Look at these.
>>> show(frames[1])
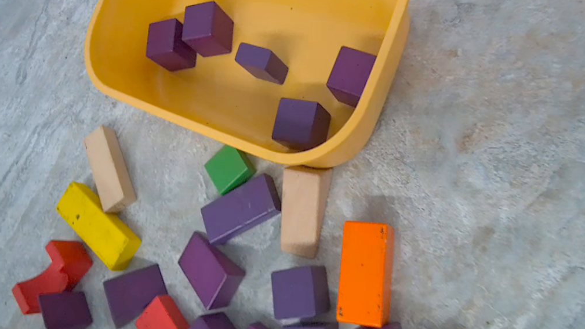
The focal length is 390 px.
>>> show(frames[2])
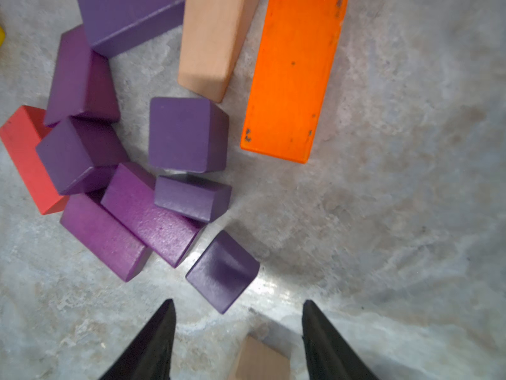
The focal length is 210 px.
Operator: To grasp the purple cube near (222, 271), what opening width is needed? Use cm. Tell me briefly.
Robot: Best guess: 2.8 centimetres.
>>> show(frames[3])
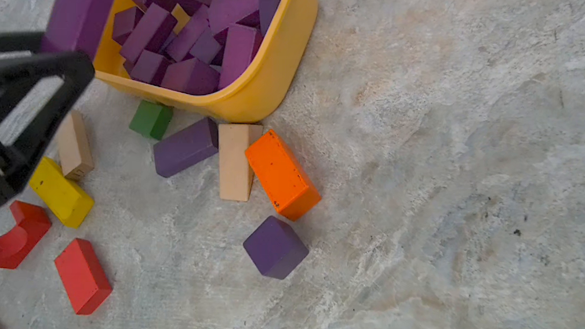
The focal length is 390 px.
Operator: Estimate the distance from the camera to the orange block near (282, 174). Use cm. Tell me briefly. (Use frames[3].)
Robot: 31.1 centimetres, roughly.
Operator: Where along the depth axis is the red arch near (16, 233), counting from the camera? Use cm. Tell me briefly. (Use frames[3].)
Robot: Estimated at 41.0 centimetres.
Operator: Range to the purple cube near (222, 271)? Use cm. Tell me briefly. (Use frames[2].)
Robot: Looks like 11.0 centimetres.
